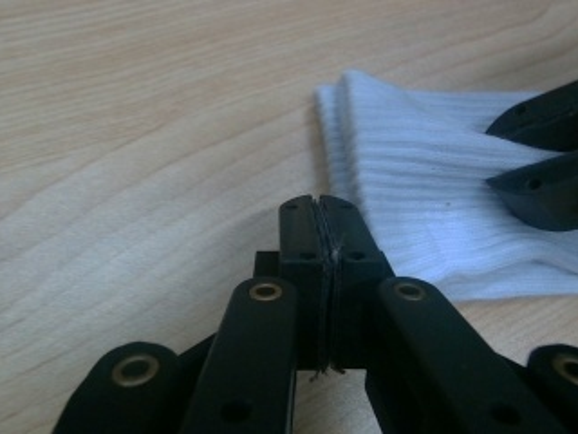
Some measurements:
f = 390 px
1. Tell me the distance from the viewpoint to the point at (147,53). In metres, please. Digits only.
0.134
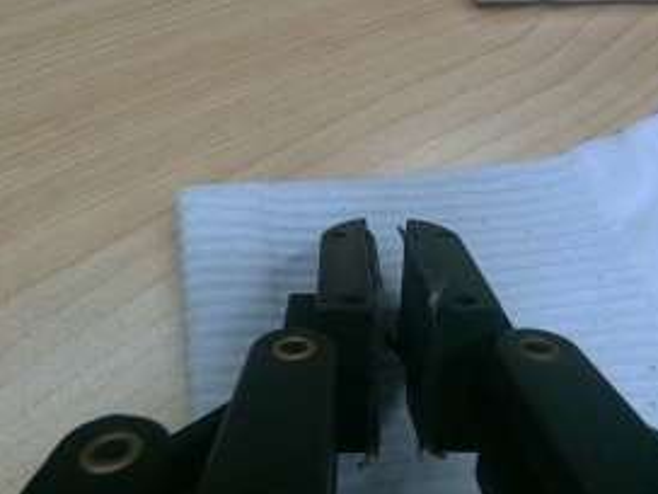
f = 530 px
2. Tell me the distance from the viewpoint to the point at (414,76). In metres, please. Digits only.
0.147
